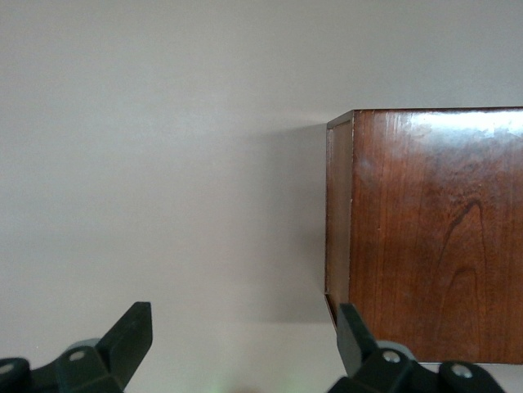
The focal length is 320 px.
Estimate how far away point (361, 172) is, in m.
0.399
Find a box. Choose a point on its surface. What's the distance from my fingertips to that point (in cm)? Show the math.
Where the fingertips would meet: pixel (244, 320), depth ≈ 16.4 cm
Box: pixel (425, 246), depth ≈ 41.0 cm
Forward = object depth - fingertip depth = 41.0 - 16.4 = 24.6 cm
Right of the fingertips ≈ 22.0 cm
Down from the fingertips ≈ -0.2 cm
Straight-line distance = √(forward² + right² + down²) = √(24.6² + 22.0² + (-0.2)²) = 33.0 cm
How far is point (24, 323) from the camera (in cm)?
68.6
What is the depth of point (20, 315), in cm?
68.3
